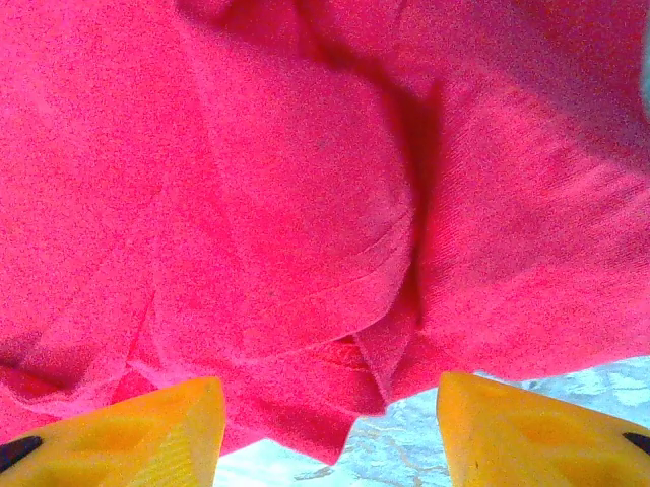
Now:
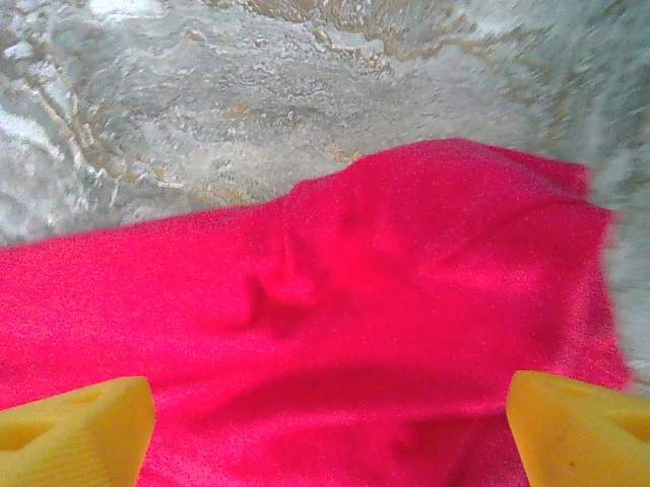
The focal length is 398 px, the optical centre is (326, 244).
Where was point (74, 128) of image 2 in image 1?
out of view
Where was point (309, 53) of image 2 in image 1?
out of view
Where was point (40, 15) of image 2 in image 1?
out of view
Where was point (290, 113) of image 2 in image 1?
out of view
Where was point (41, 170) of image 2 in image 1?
out of view
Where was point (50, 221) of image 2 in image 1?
out of view
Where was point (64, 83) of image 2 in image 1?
out of view
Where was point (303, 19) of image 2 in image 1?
out of view
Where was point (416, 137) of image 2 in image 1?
out of view
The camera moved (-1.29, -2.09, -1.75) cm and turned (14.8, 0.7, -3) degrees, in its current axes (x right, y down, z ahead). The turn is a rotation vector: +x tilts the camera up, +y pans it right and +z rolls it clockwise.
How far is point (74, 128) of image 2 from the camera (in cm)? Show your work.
Match in image 1: out of view, so can't triangulate
Estimated depth ≈ 19.1 cm
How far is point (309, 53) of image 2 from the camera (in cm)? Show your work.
Match in image 1: out of view, so can't triangulate
Estimated depth ≈ 16.2 cm
